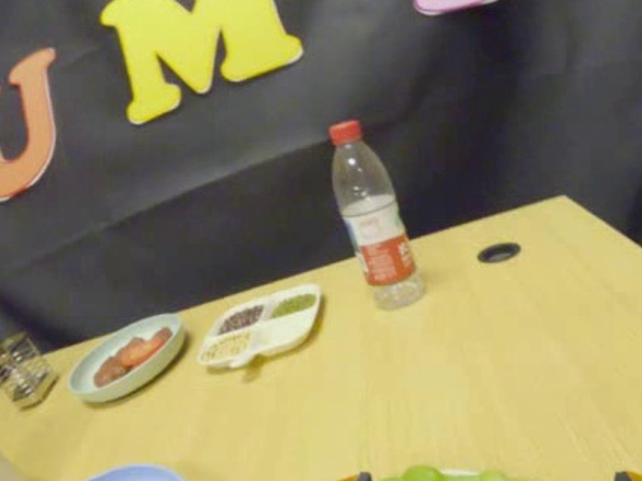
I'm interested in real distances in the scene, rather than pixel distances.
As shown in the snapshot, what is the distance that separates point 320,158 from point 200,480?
2.122 ft

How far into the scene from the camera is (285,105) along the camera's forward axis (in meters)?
0.849

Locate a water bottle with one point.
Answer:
[376, 226]

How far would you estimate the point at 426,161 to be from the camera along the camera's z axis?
2.790ft

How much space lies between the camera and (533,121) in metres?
0.806

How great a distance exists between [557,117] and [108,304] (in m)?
0.997

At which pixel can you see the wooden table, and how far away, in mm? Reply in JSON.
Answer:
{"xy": [585, 362], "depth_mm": 317}

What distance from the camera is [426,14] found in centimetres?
77.1

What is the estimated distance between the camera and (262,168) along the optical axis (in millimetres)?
880

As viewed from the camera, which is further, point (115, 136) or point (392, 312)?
point (115, 136)

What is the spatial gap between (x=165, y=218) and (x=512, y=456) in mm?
808

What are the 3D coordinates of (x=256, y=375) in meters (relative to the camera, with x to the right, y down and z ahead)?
(-0.078, 0.162, 0.509)

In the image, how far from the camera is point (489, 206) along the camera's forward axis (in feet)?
2.832

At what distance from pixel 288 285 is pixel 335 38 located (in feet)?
1.606

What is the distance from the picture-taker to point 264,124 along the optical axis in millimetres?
862

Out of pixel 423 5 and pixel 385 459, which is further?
pixel 423 5

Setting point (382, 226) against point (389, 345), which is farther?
point (382, 226)

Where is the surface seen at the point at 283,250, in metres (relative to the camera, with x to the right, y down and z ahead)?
(-0.071, 0.020, 0.916)

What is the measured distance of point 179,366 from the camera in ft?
2.009
